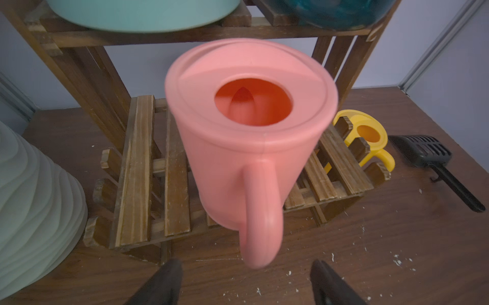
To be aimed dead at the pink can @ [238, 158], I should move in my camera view up.
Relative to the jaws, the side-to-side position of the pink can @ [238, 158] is 3 mm left.
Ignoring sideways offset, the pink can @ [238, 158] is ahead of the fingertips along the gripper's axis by 8 mm.
